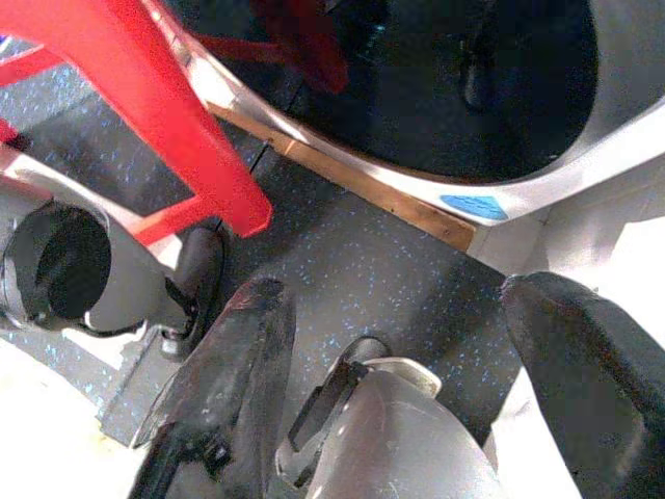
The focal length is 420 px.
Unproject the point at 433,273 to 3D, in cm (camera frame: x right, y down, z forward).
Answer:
(14.9, 4.1, 62.0)

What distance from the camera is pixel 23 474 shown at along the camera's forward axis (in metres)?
0.682

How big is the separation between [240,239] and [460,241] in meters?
0.353

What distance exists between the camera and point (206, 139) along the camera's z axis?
0.426 metres

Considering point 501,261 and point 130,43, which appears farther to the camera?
point 501,261

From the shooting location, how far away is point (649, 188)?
530 mm

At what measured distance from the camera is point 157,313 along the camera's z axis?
19.00 inches

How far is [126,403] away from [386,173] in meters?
0.520

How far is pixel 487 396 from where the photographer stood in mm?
597

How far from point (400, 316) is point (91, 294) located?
42.1 cm

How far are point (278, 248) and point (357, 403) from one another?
436 mm

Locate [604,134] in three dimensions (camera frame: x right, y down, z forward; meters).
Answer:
(0.190, -0.078, 0.293)

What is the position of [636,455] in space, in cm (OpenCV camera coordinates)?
(4.3, 3.0, 6.0)

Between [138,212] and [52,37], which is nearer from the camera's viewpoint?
[52,37]

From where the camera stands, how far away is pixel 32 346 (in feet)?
2.159

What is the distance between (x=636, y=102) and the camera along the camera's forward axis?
24.7 cm

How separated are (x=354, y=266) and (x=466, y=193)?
189 millimetres

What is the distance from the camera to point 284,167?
0.655 m

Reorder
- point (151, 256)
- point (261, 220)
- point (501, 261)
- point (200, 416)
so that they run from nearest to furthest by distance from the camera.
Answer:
point (200, 416) → point (151, 256) → point (261, 220) → point (501, 261)

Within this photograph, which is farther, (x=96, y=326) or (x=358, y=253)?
(x=358, y=253)

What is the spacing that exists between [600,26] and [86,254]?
336 mm

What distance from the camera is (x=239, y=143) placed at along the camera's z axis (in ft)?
2.204

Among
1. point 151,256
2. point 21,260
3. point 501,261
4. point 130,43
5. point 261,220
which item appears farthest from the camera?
point 501,261
